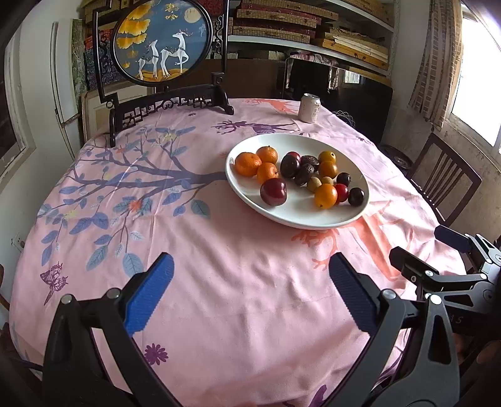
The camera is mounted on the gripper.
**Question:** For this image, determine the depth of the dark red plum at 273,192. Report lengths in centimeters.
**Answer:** Close to 26.4 centimeters.

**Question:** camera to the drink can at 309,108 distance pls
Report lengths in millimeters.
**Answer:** I'd say 541 millimeters.

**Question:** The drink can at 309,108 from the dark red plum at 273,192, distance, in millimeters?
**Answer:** I get 421 millimeters.

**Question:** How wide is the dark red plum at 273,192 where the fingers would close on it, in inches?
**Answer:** 1.5 inches, roughly.

